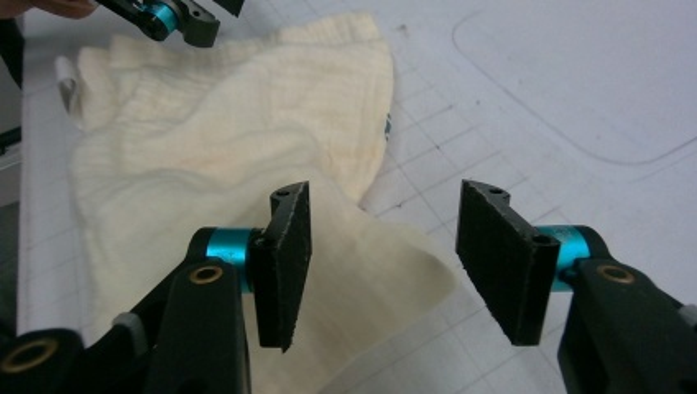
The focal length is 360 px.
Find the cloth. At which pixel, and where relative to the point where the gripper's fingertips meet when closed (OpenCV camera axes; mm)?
(204,123), offset (-89, -47, 86)

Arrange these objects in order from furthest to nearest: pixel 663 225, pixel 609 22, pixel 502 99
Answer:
1. pixel 609 22
2. pixel 502 99
3. pixel 663 225

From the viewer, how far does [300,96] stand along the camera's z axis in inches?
7.86

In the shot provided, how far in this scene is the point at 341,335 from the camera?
0.136 m

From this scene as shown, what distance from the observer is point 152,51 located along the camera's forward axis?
250mm

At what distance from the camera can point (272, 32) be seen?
25.9 cm

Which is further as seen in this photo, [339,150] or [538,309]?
[339,150]

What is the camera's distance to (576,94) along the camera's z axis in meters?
0.195

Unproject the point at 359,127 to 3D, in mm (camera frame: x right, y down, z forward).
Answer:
(6, -37, 191)

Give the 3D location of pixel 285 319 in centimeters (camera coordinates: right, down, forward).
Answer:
(-1.3, 2.5, 7.4)

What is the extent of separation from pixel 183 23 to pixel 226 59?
5.0cm

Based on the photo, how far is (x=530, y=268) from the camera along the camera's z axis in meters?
0.071

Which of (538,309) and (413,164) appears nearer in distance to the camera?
(538,309)

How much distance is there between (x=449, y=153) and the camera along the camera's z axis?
184mm

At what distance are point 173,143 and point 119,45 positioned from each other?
113 millimetres

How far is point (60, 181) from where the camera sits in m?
0.209

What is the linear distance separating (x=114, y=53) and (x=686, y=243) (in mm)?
337

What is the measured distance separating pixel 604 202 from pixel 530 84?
0.080 metres
